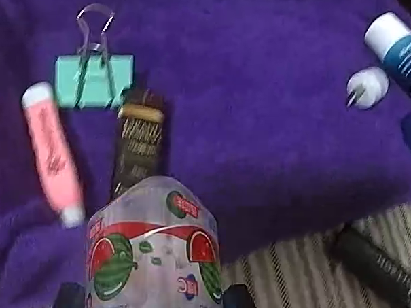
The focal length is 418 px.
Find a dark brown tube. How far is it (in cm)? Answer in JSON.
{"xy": [140, 138], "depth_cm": 19.9}
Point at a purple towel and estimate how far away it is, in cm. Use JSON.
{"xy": [228, 43], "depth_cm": 27.1}
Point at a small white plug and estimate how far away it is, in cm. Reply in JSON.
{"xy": [366, 87], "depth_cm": 24.4}
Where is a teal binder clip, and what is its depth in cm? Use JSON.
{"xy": [94, 79], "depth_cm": 21.8}
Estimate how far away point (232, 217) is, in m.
0.165
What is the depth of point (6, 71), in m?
0.204
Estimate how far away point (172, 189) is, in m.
0.109
